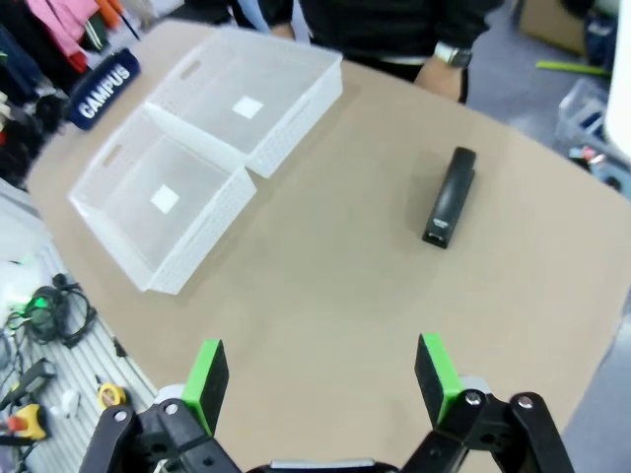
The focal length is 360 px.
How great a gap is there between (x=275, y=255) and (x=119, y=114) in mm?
542

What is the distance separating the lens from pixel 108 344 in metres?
0.644

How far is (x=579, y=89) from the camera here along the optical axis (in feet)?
4.130

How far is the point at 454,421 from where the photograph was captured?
0.301 feet

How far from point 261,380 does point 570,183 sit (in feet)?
1.587

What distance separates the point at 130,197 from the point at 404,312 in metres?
0.491

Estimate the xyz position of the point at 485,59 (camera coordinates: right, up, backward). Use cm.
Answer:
(91.6, 99.9, -160.9)

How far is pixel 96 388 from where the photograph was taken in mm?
612

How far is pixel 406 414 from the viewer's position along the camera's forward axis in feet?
1.181

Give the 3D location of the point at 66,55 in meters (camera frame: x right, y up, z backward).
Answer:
(-1.249, 0.943, -1.295)

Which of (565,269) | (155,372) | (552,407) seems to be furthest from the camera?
(155,372)

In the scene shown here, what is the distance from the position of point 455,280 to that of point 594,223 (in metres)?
0.217

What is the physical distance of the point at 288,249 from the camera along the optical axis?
0.467 m

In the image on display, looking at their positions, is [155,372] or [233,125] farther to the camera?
[233,125]

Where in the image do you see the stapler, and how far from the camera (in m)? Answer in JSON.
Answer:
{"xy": [449, 196], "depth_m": 0.388}

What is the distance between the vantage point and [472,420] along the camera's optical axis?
92 mm

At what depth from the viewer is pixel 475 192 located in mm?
430

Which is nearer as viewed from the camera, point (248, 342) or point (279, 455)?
point (279, 455)
